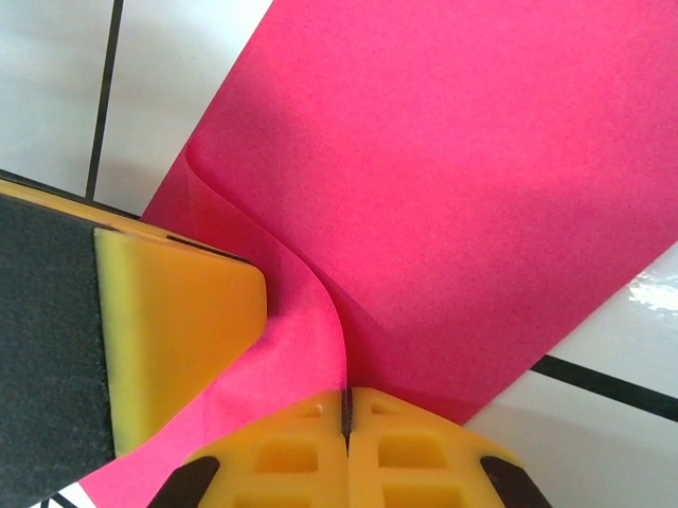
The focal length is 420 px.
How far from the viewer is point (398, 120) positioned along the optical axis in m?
0.088

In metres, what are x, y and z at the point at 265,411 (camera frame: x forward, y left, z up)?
(0.104, 0.018, -0.038)

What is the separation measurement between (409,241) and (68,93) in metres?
0.117

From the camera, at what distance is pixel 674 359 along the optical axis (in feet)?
0.232

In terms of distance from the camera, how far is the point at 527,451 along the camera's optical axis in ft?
0.266

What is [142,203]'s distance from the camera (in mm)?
119

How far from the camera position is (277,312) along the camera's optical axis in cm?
10.0

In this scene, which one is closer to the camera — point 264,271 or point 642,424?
point 642,424

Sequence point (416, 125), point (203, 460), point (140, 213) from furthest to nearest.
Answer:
point (140, 213), point (416, 125), point (203, 460)

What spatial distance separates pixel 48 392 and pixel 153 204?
6.7cm

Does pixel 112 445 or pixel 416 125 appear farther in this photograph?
pixel 416 125

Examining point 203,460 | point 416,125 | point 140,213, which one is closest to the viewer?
point 203,460

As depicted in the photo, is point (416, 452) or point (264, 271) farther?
point (264, 271)

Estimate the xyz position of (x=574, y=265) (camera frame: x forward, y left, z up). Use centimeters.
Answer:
(7.6, -4.3, -0.1)

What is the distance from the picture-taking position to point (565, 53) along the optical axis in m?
0.075

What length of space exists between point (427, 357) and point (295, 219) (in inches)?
1.69

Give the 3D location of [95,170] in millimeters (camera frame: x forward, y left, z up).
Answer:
(126, 74, 27)

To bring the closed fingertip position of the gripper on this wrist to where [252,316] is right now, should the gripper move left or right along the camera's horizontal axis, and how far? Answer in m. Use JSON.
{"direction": "left", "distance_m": 0.021}

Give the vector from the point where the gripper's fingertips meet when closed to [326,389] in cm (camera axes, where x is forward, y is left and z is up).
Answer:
(0.3, 0.5, 0.4)

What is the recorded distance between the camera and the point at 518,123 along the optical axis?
0.257 feet

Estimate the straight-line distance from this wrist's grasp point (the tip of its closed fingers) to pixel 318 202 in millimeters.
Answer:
48

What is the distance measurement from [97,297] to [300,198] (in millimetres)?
50

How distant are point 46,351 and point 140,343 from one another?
1.2 centimetres

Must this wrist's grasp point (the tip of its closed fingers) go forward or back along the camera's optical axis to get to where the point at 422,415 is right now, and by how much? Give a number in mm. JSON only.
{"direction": "back", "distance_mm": 17}

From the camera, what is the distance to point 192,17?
0.108 metres

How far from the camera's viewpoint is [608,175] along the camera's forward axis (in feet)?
0.240

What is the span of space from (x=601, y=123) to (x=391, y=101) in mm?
39
